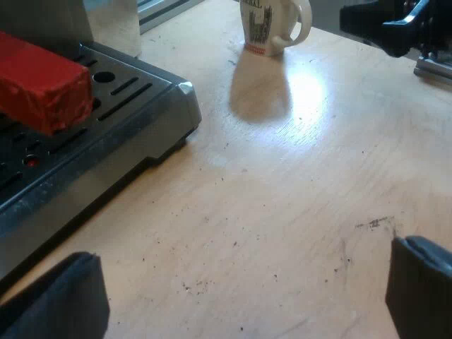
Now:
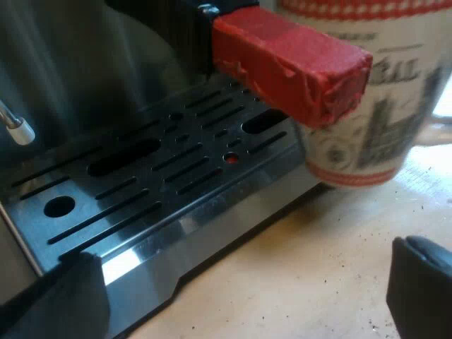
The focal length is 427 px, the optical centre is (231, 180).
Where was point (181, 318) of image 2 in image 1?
hidden
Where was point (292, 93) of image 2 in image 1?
[21, 107]
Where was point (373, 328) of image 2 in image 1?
[187, 289]
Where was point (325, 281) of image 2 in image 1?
[143, 259]
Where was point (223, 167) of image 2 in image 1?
[23, 171]
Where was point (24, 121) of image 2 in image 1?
out of view
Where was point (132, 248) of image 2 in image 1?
out of view
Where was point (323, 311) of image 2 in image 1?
[143, 286]
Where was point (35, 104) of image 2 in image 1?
out of view
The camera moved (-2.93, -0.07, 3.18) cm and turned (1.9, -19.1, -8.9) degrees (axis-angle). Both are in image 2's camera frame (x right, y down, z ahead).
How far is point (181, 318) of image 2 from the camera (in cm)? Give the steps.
Match in image 1: hidden, so can't triangulate
Estimated depth ≈ 26.3 cm
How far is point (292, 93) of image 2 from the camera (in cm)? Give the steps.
Match in image 1: (21, 107)
Lens distortion: small
Corrected for the turn = (21, 107) rotated by (-1.9, 19.1, 8.9) degrees = (189, 110)
Disparity in x = 189 - 292 = -103 px
Pixels from centre = 189 - 231 = -42 px
Depth = (focal length * move right - pixels from centre * move ahead) / disparity = (427 * (-2.93) - (-42) * 3.18) / (-103) = (-1251.11 - (-133.56)) / (-103) = -1117.55 / (-103) = 10.8 cm
